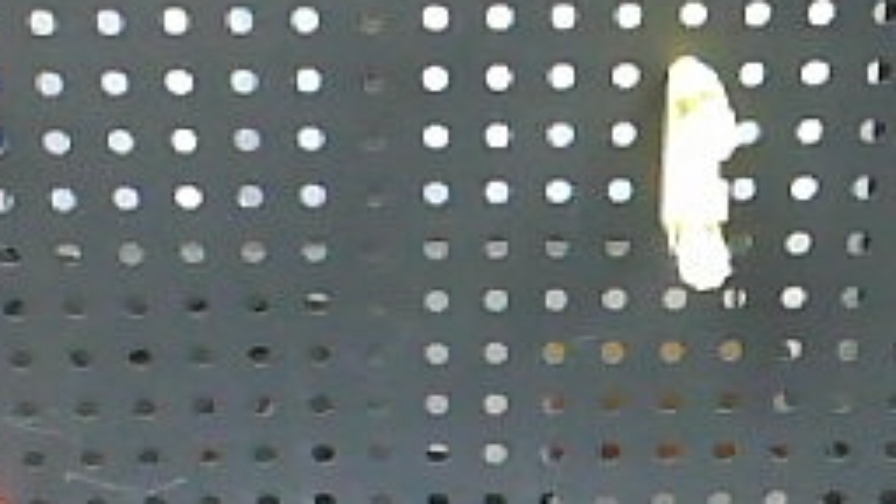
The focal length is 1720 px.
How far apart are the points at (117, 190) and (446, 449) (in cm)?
11.5
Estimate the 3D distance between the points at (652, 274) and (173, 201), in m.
0.126
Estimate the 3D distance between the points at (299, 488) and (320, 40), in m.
0.131
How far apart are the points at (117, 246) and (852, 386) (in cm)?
19.9
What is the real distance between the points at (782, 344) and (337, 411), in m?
0.121
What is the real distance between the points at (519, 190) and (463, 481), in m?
0.088
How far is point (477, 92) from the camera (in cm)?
42.9
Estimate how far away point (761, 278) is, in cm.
45.1
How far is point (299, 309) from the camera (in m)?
0.455
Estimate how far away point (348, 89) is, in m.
0.428
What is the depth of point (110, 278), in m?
0.448
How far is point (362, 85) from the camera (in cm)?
42.8
